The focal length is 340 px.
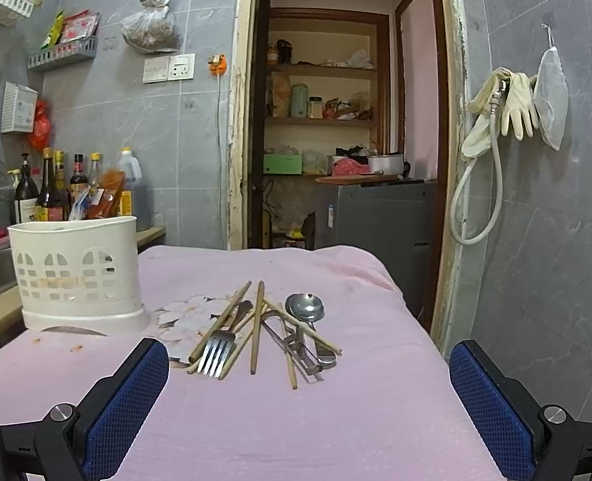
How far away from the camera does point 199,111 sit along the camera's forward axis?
0.939 m

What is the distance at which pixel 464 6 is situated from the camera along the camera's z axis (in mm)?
853

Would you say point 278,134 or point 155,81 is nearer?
point 155,81

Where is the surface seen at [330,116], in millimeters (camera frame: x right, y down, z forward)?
(233, -844, 2184)

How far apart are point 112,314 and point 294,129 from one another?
2.090 m

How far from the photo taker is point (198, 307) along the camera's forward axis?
423mm

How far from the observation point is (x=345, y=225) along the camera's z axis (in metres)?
1.381

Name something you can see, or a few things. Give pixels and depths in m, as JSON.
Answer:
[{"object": "spoon", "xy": [305, 308], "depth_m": 0.412}, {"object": "pink-covered tabletop", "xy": [309, 453], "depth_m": 0.193}, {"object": "fork", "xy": [216, 354], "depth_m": 0.313}]

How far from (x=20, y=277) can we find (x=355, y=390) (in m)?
0.404

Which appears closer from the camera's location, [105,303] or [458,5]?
[105,303]

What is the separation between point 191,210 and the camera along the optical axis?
1.000 metres

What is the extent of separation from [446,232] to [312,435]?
3.276 feet

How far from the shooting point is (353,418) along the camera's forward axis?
0.749ft

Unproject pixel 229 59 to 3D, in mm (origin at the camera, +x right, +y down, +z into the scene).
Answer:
(-206, -551, 912)

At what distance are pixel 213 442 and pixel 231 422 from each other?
0.025 meters

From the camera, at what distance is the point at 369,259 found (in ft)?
2.003

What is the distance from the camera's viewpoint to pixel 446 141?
3.377 feet

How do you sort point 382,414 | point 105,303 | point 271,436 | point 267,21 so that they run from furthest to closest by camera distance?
point 267,21
point 105,303
point 382,414
point 271,436
